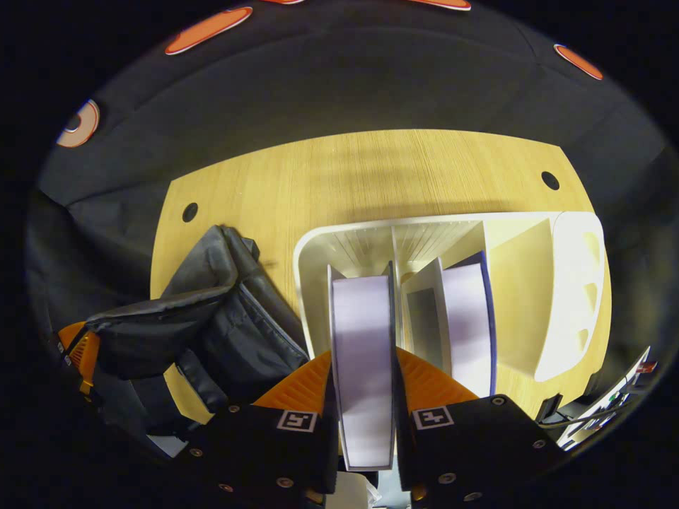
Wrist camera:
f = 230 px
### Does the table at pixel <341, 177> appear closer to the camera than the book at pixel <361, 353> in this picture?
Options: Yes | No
No

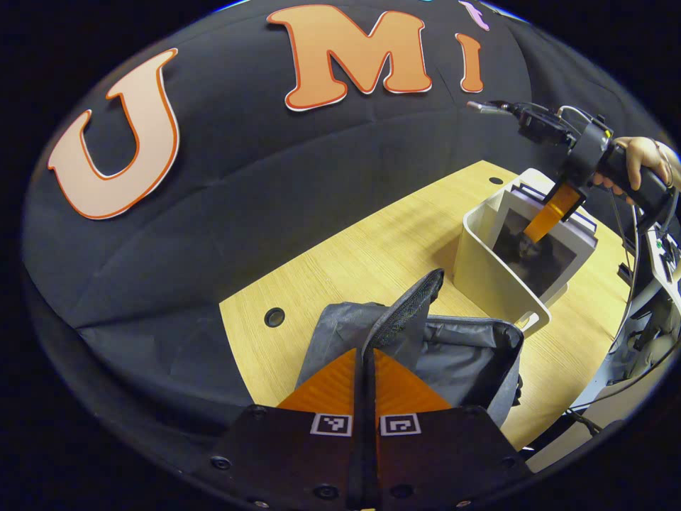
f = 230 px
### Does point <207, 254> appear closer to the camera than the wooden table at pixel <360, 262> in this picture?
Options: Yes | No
Yes

